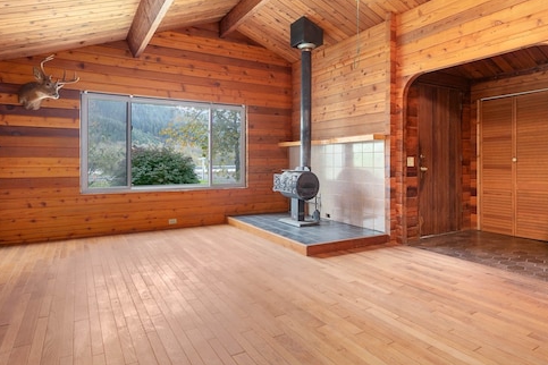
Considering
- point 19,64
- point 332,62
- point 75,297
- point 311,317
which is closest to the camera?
point 311,317

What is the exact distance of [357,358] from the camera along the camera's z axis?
2004 mm

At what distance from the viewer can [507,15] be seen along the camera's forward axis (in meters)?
3.35

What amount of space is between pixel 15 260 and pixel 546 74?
7.09 m

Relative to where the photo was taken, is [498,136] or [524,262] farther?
[498,136]

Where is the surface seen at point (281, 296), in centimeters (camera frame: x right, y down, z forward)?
(7, 92, 292)

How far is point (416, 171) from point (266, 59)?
347 centimetres

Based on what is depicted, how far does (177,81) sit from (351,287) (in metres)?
4.36

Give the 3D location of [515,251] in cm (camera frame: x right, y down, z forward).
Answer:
(295, 83, 425)

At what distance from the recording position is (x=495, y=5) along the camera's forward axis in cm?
344

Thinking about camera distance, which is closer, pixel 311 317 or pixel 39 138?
pixel 311 317

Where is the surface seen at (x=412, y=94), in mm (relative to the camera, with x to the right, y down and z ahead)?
(1979, -1260, 4895)

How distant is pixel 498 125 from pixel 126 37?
5.85 metres

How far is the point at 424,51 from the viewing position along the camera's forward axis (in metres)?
4.21

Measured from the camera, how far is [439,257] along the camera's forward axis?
398cm

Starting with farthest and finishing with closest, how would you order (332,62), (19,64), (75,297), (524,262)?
1. (332,62)
2. (19,64)
3. (524,262)
4. (75,297)

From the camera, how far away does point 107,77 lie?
529cm

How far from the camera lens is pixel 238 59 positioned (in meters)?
6.26

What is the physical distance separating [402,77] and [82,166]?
4.70 metres

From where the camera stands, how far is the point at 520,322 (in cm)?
239

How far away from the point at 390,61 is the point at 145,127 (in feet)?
12.6

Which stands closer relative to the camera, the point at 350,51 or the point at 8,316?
the point at 8,316

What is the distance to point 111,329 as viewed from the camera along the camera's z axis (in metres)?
2.40
